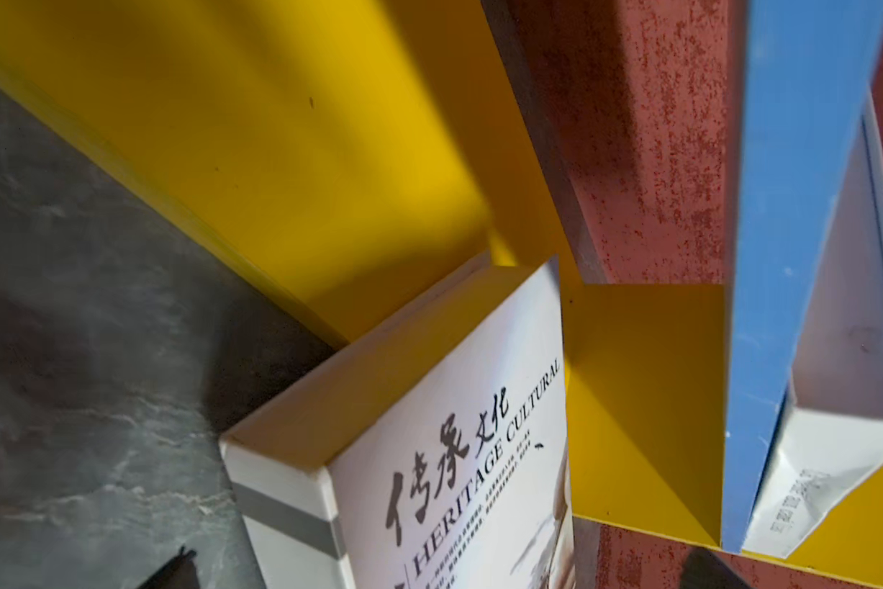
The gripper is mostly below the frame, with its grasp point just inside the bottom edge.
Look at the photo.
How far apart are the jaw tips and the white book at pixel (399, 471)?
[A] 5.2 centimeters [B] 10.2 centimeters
[A] 5.2 centimeters
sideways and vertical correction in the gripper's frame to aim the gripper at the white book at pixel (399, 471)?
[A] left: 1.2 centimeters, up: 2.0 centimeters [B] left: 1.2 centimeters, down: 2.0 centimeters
[B] left: 1.2 centimeters, down: 2.0 centimeters
